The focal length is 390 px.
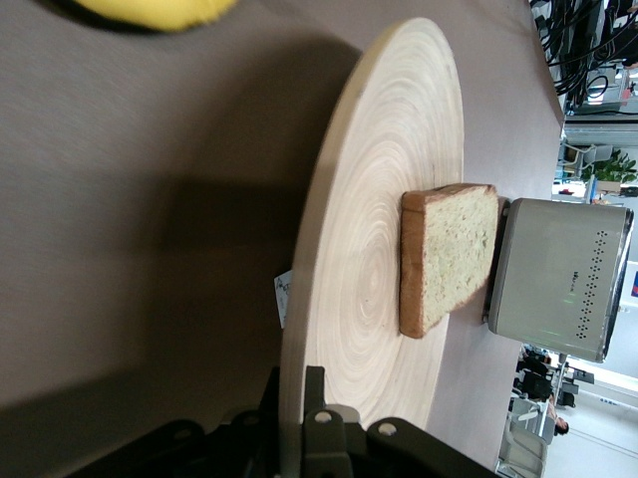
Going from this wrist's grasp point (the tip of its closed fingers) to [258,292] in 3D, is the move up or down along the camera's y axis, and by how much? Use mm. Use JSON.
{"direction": "up", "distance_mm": 37}

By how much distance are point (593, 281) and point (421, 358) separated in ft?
1.32

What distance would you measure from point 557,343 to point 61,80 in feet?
2.28

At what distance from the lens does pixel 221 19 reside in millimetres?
153

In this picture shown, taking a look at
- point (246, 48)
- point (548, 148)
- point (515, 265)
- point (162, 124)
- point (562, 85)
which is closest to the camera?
point (162, 124)

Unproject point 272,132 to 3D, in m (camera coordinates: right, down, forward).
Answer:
(-0.024, -0.054, 0.187)

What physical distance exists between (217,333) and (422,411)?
0.734ft

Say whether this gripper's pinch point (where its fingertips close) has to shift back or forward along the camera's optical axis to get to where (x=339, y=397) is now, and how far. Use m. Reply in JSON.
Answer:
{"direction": "forward", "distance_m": 0.054}

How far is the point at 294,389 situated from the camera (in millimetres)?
118

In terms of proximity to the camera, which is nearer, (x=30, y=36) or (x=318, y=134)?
(x=30, y=36)

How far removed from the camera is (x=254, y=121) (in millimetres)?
177

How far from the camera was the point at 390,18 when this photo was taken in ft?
0.84

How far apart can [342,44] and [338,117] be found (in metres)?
0.11

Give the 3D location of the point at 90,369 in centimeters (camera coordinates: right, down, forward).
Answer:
(-8.2, 4.5, 13.6)

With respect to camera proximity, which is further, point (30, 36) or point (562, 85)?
point (562, 85)

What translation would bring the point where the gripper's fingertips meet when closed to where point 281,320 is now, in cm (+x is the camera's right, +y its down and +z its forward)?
(-1.2, -2.0, 5.0)

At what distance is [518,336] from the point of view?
637mm

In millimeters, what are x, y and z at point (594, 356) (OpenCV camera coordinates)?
(411, 170, 578)

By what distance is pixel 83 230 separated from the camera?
0.416 feet

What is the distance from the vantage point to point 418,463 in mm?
95

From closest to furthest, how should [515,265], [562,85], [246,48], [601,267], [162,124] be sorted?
[162,124]
[246,48]
[601,267]
[515,265]
[562,85]

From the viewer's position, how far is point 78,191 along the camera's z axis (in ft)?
0.41

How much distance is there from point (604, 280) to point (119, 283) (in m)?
0.64

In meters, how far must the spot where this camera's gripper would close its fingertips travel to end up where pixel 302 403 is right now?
0.05

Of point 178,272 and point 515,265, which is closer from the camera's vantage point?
point 178,272

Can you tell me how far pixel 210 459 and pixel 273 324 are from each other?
0.12 metres

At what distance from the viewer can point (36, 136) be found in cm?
11.2
